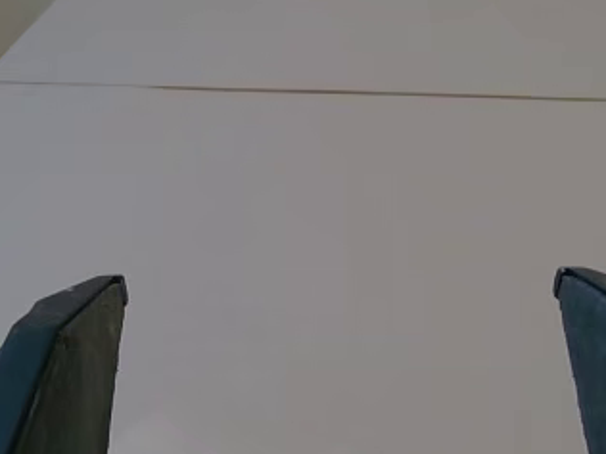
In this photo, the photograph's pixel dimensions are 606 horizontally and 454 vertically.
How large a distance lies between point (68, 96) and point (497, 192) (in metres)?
0.249

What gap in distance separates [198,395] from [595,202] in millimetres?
197

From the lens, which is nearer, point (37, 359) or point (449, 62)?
point (37, 359)

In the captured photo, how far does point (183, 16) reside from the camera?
52.5cm

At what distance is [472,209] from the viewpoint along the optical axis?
0.341 meters

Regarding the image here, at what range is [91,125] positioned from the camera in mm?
414

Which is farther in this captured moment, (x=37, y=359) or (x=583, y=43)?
(x=583, y=43)

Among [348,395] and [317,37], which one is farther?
[317,37]

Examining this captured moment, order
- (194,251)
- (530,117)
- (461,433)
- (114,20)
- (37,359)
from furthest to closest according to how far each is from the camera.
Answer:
(114,20) > (530,117) > (194,251) > (461,433) > (37,359)

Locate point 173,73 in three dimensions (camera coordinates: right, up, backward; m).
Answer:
(-0.077, 0.090, -0.455)

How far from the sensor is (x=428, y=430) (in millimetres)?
245

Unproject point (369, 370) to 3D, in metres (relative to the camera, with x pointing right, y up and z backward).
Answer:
(0.023, -0.051, -0.266)

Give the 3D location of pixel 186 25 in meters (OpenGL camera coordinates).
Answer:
(-0.077, 0.133, -0.512)

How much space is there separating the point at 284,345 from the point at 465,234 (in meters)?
0.099

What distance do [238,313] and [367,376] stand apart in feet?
0.188

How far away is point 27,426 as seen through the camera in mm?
84

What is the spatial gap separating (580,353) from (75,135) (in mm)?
339

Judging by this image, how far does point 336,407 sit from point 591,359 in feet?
0.486

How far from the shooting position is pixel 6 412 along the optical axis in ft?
0.276

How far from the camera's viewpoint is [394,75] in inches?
17.37

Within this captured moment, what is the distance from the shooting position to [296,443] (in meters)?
0.242

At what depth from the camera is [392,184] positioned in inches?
14.11

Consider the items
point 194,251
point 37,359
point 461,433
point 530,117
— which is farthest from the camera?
point 530,117
